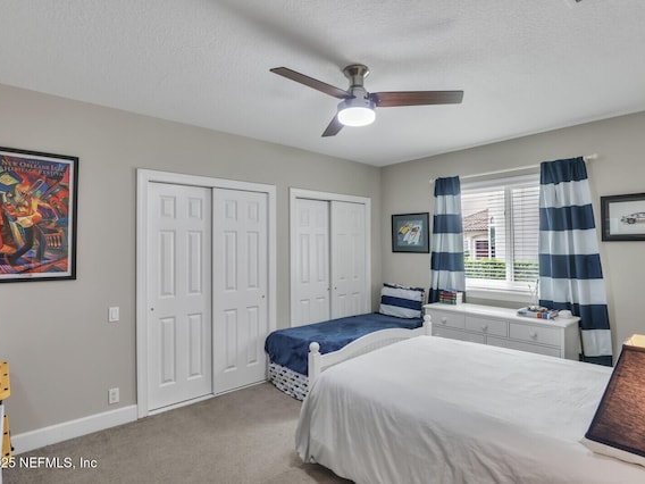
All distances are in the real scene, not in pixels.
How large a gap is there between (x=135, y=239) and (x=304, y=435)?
209 cm

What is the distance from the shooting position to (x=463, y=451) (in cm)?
167

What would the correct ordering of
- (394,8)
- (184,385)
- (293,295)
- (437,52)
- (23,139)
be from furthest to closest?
(293,295) → (184,385) → (23,139) → (437,52) → (394,8)

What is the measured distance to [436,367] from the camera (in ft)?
7.81

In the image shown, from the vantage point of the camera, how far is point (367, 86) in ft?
8.89

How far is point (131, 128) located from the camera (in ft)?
10.7

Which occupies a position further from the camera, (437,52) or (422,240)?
(422,240)

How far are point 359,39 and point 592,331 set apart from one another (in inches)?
123

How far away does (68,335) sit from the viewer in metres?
2.95

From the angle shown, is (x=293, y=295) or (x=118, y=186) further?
(x=293, y=295)

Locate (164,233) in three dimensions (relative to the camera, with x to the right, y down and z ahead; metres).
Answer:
(-1.40, -0.08, 3.44)

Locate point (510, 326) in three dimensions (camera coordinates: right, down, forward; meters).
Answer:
(1.74, 0.78, 3.45)

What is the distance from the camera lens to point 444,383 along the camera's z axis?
2121mm

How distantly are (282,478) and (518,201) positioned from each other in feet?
11.1

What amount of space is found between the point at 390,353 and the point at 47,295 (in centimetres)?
253

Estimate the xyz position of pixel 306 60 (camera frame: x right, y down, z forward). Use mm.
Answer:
(-99, -1122, 2359)

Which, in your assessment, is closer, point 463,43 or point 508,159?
point 463,43

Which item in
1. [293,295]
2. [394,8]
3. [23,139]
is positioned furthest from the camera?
[293,295]

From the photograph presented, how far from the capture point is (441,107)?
3.06 metres

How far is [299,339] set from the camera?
3.69m

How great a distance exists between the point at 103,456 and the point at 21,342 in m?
0.99

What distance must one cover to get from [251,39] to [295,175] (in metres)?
2.23

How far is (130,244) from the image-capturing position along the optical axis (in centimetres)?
323
